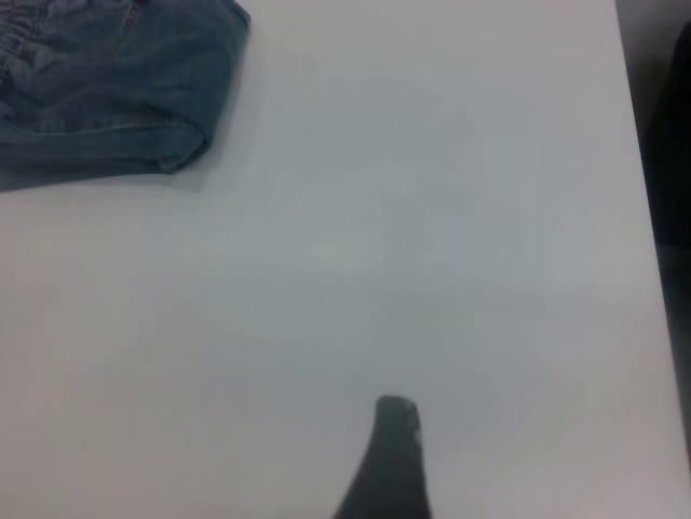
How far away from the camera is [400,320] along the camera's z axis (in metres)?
0.46

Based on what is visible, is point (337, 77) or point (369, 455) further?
point (337, 77)

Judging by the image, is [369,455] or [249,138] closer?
[369,455]

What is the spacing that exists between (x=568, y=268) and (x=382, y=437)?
0.19 meters

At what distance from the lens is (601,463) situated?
410 millimetres

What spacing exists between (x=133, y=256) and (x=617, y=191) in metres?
0.38

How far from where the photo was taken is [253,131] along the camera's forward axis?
566mm

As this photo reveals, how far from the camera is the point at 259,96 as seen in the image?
590 mm

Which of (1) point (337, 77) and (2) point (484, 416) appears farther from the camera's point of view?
(1) point (337, 77)

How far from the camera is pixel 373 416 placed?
1.399ft

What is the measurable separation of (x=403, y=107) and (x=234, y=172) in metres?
0.16

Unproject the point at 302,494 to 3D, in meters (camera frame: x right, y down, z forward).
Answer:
(-0.022, 0.140, 0.403)

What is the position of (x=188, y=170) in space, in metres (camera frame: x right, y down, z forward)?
(-0.124, -0.078, 0.542)

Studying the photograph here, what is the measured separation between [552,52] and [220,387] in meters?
0.43

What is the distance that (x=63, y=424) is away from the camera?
42.8cm

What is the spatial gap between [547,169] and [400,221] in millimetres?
134

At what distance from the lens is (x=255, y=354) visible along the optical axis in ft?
1.48

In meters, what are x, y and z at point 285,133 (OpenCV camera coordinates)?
(-0.046, -0.113, 0.564)

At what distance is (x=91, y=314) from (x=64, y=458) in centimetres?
10.2

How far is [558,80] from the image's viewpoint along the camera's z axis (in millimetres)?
599

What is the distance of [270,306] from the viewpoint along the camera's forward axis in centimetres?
47.0
